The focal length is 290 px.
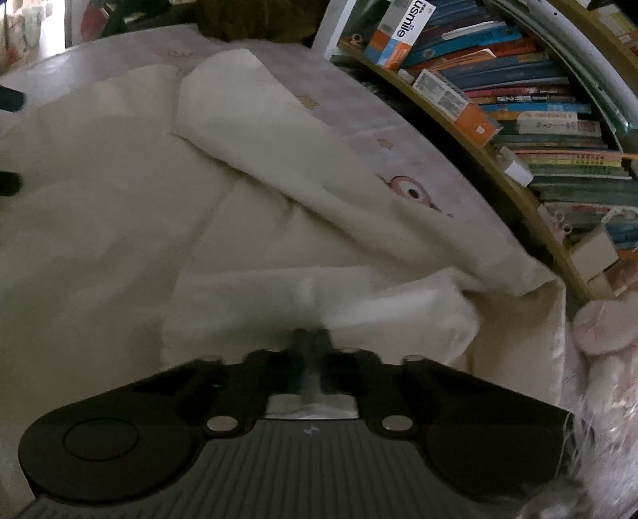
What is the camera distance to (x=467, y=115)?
0.344m

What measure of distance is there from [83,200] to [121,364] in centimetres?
12.0

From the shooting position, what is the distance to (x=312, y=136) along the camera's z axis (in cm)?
26.2

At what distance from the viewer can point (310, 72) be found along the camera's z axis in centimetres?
37.8

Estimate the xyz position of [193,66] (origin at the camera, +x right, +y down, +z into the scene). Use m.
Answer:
(-0.148, -0.255, 0.297)

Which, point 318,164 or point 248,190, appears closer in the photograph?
point 248,190

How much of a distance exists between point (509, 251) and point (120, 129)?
1.049 ft

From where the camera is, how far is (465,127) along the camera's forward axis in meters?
0.354

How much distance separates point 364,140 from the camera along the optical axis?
30.8 cm

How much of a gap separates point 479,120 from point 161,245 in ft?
1.378

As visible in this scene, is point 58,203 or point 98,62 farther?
point 98,62

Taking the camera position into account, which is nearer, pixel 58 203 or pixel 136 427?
pixel 136 427

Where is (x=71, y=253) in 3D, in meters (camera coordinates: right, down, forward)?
(-0.146, -0.008, 0.141)

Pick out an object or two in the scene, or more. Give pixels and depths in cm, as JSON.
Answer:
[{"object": "sleeve", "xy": [259, 132], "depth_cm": 23.8}, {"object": "bookshelf", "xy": [538, 120], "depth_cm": 30.4}, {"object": "pink checked bed sheet", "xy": [359, 104], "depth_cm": 36.1}, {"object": "cream garment", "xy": [99, 220], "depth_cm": 15.9}]

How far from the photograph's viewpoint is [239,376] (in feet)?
0.254

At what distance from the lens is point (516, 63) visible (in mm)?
282

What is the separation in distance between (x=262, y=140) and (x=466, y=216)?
0.234m

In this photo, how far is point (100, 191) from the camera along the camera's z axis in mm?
169
